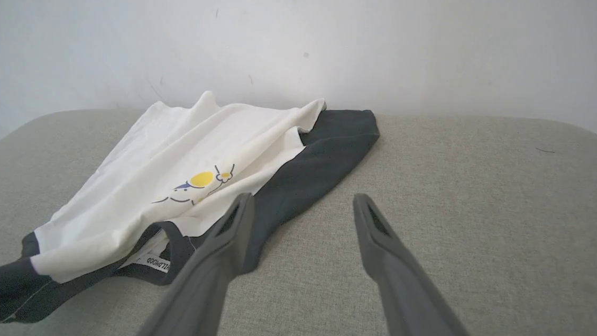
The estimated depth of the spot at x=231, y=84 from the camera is 55.9cm.
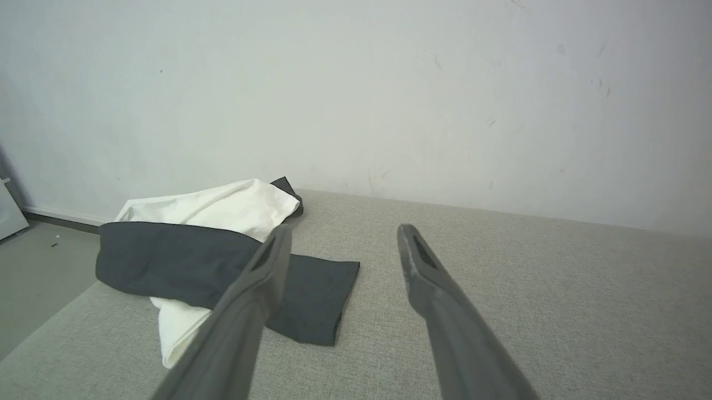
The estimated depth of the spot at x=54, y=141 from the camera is 86.0cm.
